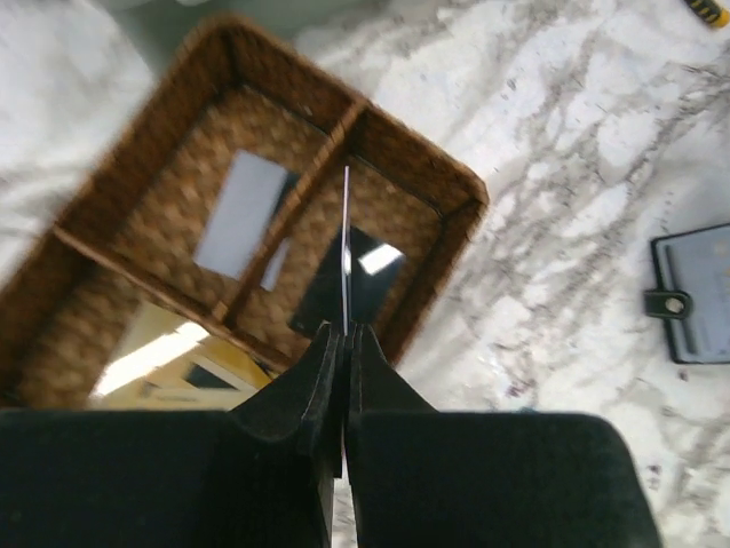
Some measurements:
please estimate depth for the surface at (682, 454)
I need it in centimeters. Leave out the unit.
Answer: 35.6
Which is closest to the camera between the surface at (89, 293) and the surface at (667, 375)?
Answer: surface at (89, 293)
How far apart are the surface at (667, 375) and the surface at (276, 161) in real space, point to point (centimeters)? Leave out the unit.
Answer: 35.4
Which is nearer to the camera, would you say: the surface at (60, 263) or the surface at (536, 176)?
Answer: surface at (60, 263)
If you stretched a string from the surface at (682, 454) straight to the surface at (403, 214), how long would it be (centimeters)? Leave out the unit.
Answer: 29.9
What is the distance between the camera and the surface at (403, 214) (centimeters)? Leave out the unit.
Answer: 33.4
I'm wondering how far the surface at (89, 293) is from the surface at (60, 263). I need it in centimeters. Leave out the unit.
Answer: 4.3
Give the depth of the surface at (276, 161) relative to the camera. I need it in centimeters. Leave out the unit.
Answer: 32.3
